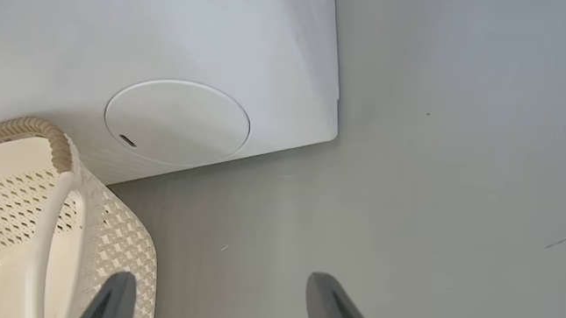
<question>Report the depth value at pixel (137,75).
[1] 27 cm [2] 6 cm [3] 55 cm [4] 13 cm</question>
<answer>[1] 27 cm</answer>
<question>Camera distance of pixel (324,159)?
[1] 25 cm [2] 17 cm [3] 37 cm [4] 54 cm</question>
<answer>[3] 37 cm</answer>
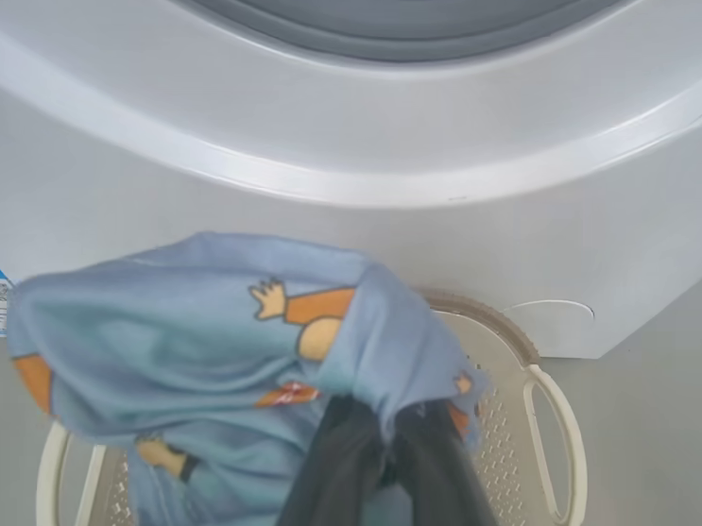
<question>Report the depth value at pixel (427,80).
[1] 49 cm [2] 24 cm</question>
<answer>[2] 24 cm</answer>
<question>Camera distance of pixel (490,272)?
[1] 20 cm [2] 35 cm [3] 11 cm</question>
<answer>[2] 35 cm</answer>
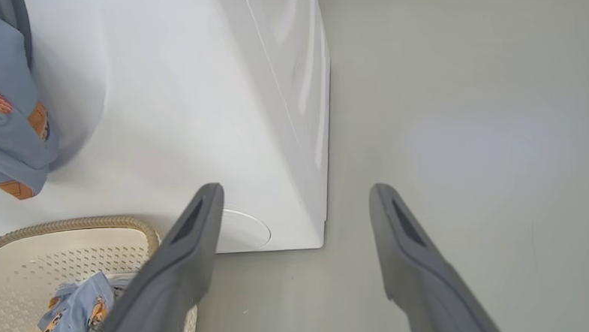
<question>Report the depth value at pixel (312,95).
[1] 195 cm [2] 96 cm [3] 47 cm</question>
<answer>[3] 47 cm</answer>
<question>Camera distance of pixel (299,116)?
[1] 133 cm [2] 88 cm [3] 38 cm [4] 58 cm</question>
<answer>[3] 38 cm</answer>
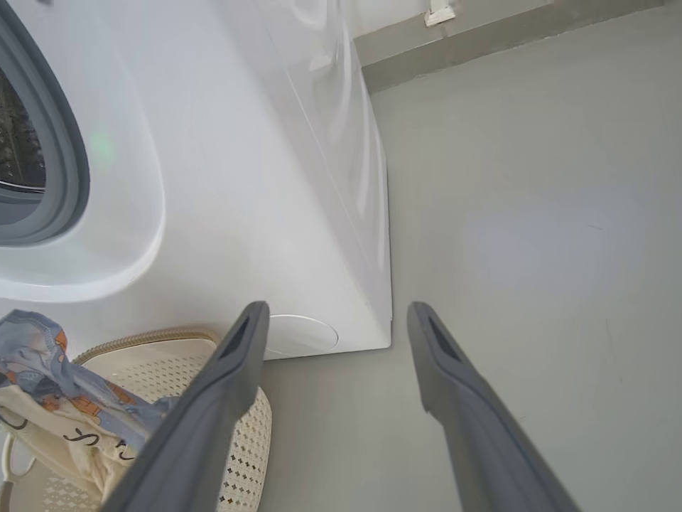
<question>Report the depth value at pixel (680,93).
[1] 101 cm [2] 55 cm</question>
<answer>[2] 55 cm</answer>
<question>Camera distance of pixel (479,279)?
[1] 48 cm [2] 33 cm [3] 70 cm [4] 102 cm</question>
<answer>[1] 48 cm</answer>
